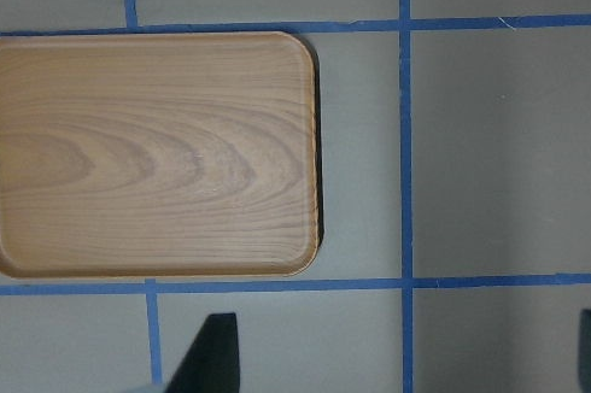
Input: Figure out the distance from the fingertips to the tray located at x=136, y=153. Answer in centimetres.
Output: 41.5 cm
